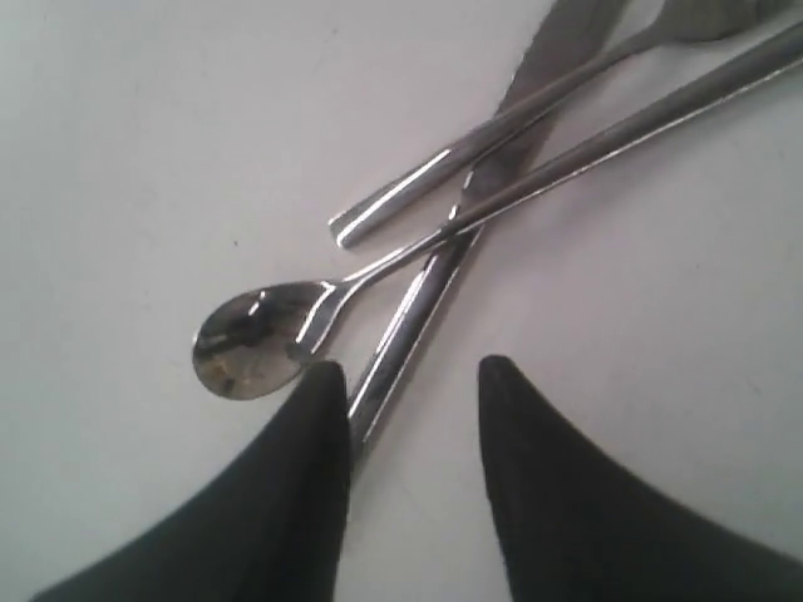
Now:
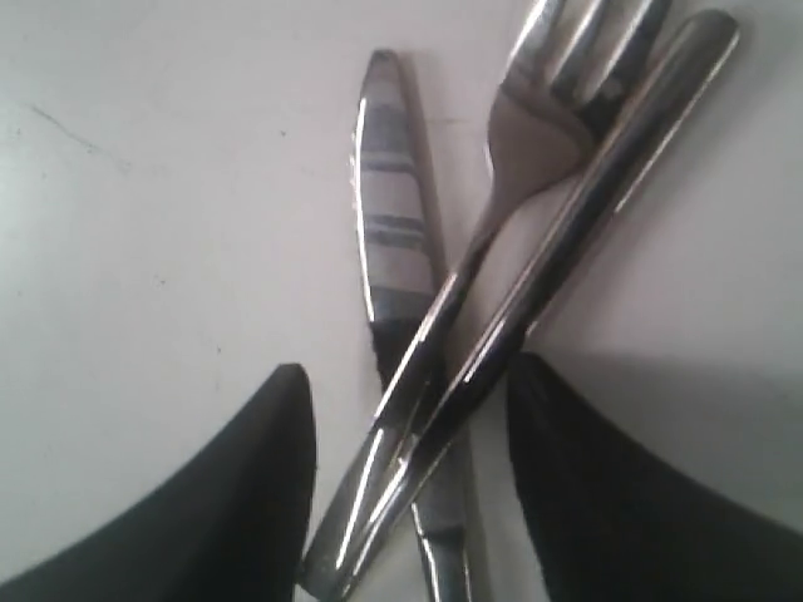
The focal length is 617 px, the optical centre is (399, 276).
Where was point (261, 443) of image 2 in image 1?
on the gripper
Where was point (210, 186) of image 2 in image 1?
out of view
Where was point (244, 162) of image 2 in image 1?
out of view
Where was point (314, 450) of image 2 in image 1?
on the gripper
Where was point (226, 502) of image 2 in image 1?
on the gripper
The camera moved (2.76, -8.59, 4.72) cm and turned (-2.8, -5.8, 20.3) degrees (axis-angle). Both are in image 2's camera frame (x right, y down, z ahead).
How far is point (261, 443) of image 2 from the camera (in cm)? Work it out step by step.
Match in image 1: it moves with the camera, so can't triangulate
Depth by eye ≈ 9.3 cm
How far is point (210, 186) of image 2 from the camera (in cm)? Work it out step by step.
Match in image 1: out of view, so can't triangulate
Depth by eye ≈ 14.7 cm
